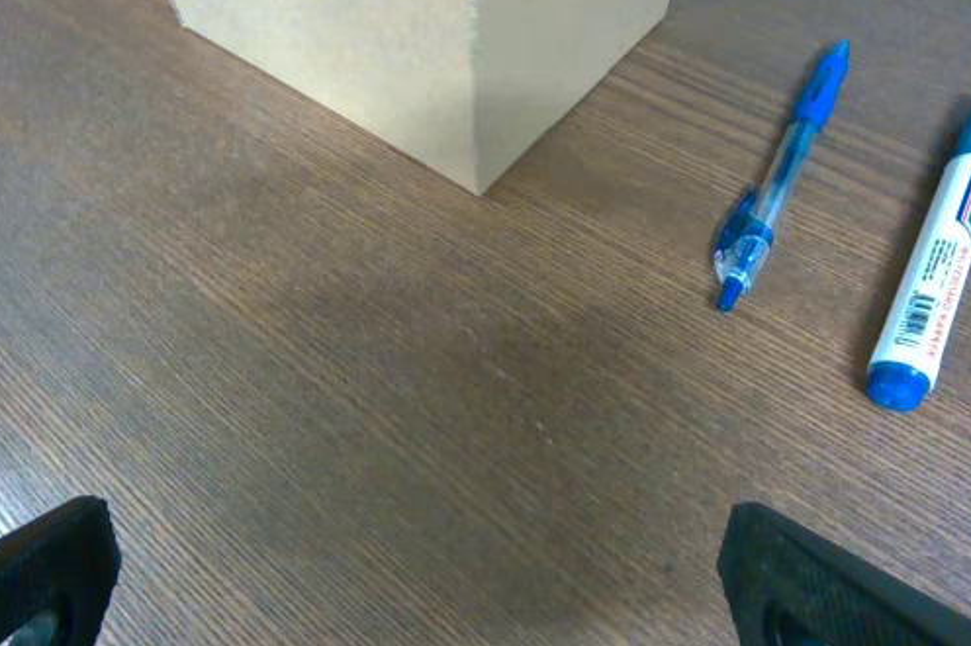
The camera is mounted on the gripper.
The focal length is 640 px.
[INFO] the pen seen at (746, 237) L/R of the jaws: right
[INFO] TCP lateral offset to the blue marker seen at (907, 355): 5.4 inches right
[INFO] the pen seen at (746, 237) forward distance from tips along the gripper's pointing direction: 5.2 inches
[INFO] the blue marker seen at (907, 355) approach depth from the jaw tips: 3.3 inches
